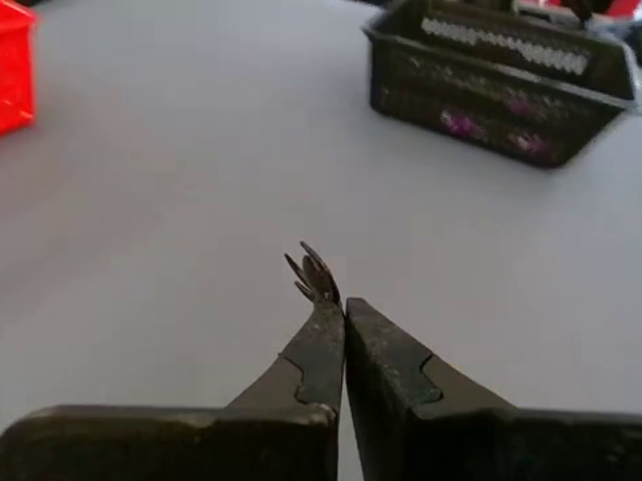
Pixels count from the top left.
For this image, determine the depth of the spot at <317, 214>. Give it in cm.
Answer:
21.5cm
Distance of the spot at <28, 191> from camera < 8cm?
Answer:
no
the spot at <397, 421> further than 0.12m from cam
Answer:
no
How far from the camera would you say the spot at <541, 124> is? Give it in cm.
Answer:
25.6cm
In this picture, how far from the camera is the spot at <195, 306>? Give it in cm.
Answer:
16.6cm
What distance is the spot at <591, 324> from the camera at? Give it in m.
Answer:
0.193m
